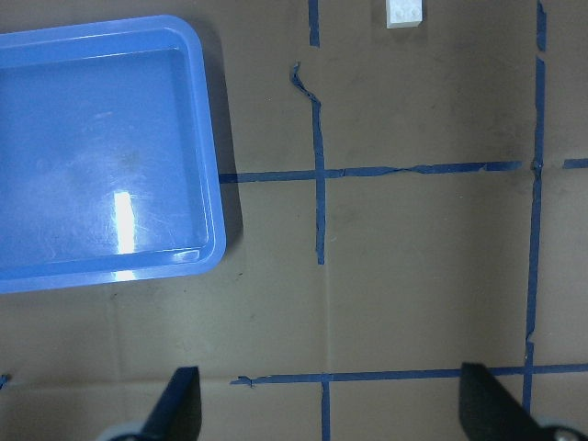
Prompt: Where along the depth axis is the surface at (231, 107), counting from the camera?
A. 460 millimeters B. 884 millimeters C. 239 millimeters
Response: A

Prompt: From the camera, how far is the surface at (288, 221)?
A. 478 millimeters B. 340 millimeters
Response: A

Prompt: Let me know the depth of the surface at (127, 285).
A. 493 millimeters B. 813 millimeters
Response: A

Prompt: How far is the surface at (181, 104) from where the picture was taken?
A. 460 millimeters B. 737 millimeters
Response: A

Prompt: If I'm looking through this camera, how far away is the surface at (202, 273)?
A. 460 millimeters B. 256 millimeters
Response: A

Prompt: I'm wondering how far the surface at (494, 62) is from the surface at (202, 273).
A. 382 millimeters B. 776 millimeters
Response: A

